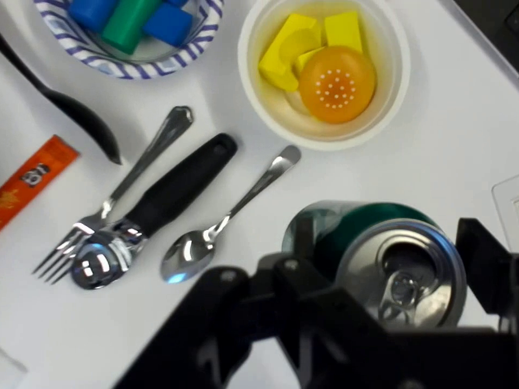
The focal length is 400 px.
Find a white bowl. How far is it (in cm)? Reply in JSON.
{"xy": [319, 135], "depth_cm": 36.7}
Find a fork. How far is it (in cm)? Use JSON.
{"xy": [177, 122], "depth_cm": 37.8}
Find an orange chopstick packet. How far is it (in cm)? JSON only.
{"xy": [55, 155], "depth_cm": 35.9}
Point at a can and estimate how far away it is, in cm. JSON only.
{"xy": [374, 245], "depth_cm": 15.2}
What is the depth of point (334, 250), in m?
0.154
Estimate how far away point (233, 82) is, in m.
0.391
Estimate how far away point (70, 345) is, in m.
0.370
